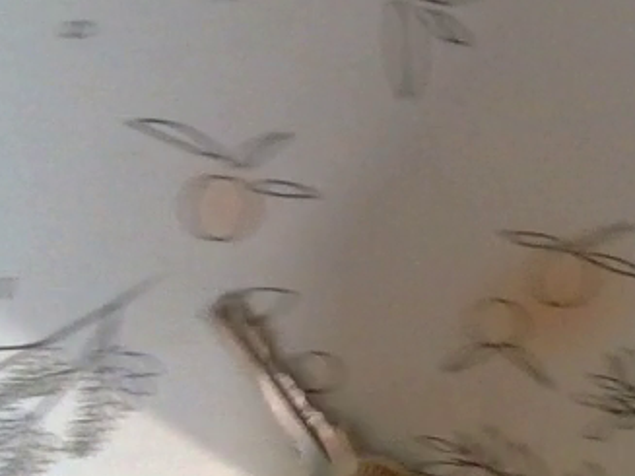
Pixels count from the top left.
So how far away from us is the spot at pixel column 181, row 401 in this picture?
9.8 centimetres

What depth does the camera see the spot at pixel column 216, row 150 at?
8.9 centimetres

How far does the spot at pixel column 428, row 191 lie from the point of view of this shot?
8.4 centimetres

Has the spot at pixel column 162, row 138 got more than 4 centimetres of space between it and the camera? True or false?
True

